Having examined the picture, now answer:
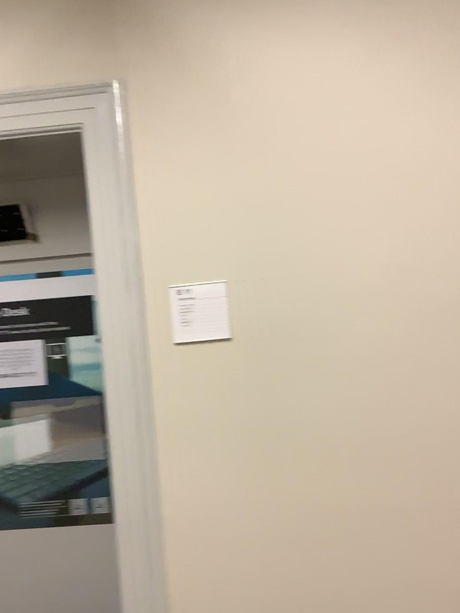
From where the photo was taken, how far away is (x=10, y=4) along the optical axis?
8.72 feet

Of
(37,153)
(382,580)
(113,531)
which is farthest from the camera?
(37,153)

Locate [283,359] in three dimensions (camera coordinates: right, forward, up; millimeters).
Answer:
(192, 2558, -190)

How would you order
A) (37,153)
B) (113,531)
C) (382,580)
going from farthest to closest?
(37,153)
(113,531)
(382,580)

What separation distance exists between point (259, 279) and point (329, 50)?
867 mm

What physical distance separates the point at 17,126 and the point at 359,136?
4.10 feet

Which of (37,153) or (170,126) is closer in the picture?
(170,126)

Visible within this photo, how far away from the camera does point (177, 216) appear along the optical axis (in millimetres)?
2599

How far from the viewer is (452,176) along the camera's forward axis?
2544 mm

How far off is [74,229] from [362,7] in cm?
154

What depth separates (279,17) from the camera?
8.54 feet

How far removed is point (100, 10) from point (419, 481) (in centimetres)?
208

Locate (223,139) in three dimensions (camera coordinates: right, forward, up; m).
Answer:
(-0.02, 2.60, 0.61)

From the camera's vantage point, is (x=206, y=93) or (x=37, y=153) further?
(x=37, y=153)

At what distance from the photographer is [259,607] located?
2532 millimetres

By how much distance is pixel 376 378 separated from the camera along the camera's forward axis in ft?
8.31

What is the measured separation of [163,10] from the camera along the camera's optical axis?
8.62ft

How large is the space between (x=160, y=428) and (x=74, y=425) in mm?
814

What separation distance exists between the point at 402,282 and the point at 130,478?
1.20 metres

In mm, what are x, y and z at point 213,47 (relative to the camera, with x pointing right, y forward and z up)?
(-62, 2614, 955)

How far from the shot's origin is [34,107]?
2597 millimetres

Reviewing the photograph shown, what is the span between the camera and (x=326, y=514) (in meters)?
2.53
